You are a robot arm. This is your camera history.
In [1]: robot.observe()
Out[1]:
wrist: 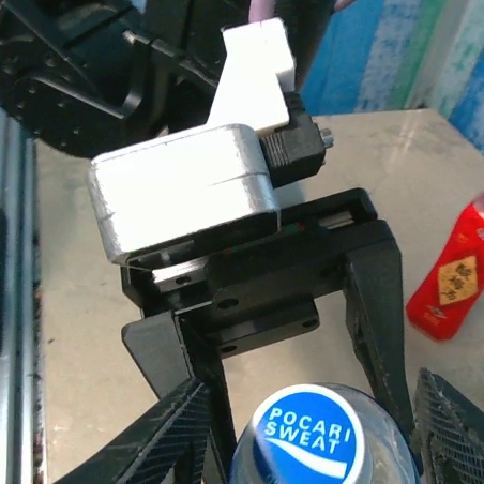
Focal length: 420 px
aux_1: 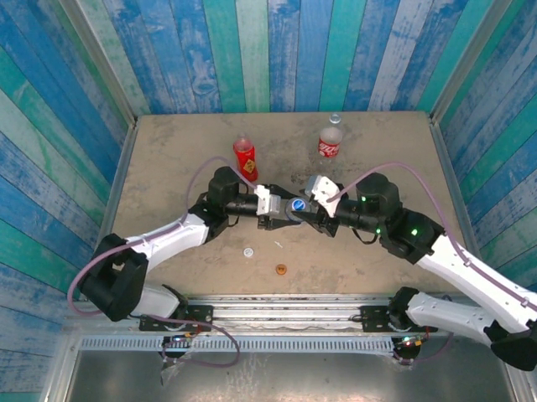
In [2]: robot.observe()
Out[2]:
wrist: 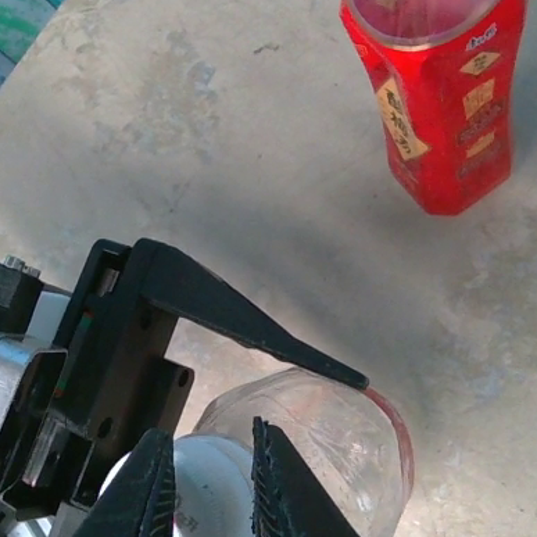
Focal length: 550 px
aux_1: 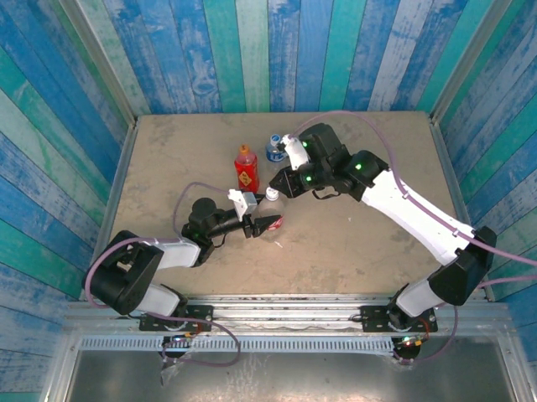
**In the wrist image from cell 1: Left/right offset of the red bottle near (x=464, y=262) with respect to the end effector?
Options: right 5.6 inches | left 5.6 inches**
right 5.6 inches

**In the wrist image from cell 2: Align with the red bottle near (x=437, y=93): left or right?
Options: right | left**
right

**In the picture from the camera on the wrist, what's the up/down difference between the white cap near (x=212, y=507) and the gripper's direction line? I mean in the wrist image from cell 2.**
Down 0.5 inches.

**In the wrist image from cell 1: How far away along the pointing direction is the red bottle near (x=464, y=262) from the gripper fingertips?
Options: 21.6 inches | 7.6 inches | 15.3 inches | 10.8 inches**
10.8 inches

